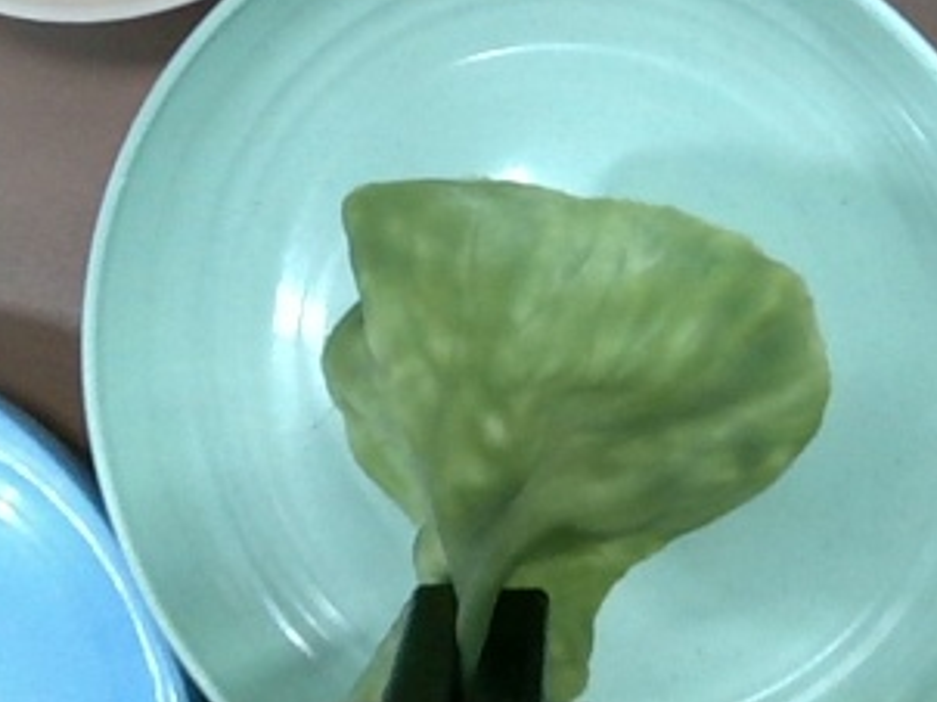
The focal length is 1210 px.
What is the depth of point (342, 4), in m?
0.241
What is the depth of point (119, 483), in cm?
25.4
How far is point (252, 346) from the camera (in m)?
0.262
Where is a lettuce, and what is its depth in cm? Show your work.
Location: (569, 377)
Opposite edges: (347, 203), (699, 526)
Apparent size = √((699 - 347)² + (526 - 203)²) = 478 px
True size ≈ 6.5 cm
Distance from the camera = focal length · true size / apparent size = 1210 · 6.5 / 478 = 16.5 cm
